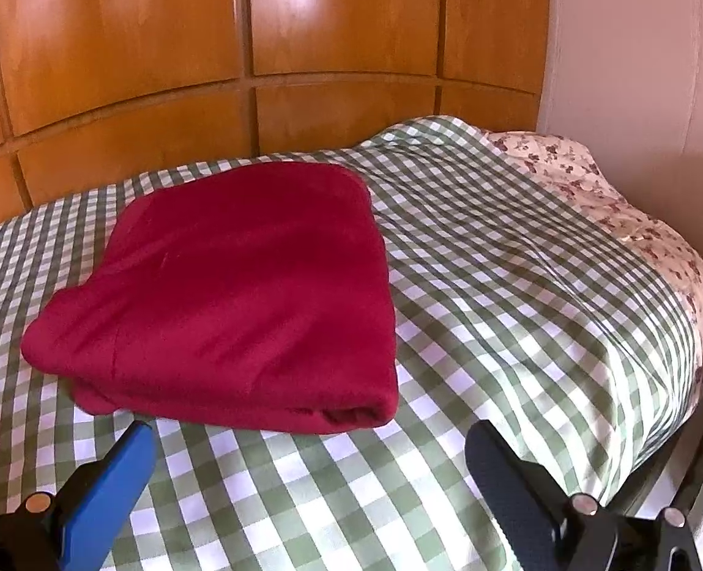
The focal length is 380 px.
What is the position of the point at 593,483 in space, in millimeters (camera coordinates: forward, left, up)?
(234, -208, -156)

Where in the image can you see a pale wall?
[645,34]

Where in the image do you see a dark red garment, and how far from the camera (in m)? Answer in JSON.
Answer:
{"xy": [235, 302], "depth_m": 0.248}

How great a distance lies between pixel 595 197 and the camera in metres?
0.736

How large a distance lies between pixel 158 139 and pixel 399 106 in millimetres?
540

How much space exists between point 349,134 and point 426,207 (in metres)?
0.344

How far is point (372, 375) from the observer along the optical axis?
0.231 m

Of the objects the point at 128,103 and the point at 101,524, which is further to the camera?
the point at 128,103

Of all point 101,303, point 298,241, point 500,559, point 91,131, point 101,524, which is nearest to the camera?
point 101,524

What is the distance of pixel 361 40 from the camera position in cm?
67.4

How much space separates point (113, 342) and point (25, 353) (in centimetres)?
6.9

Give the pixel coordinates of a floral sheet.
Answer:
(633, 230)

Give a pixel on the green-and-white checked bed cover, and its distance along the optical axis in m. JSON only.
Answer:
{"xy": [370, 523], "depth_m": 0.190}

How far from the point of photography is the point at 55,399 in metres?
0.219

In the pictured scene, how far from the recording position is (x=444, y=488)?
210 millimetres

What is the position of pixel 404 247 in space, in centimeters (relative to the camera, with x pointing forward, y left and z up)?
(44.6, -6.4, 4.5)

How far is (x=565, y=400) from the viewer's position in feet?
0.916

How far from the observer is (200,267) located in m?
0.282

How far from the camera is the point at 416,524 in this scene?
19.1cm

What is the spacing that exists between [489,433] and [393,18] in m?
0.857

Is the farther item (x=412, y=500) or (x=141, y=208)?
(x=141, y=208)
